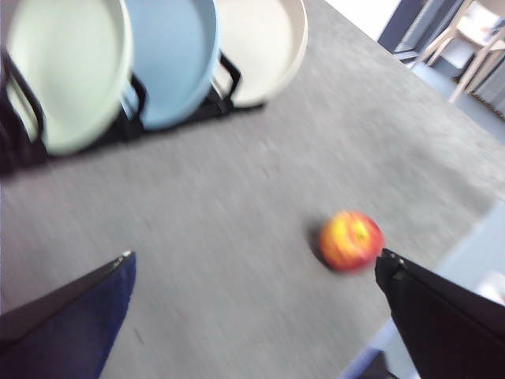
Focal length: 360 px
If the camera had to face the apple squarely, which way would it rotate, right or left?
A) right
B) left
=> A)
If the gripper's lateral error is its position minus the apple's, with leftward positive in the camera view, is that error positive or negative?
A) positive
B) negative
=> A)
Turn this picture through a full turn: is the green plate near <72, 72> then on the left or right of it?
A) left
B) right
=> A)
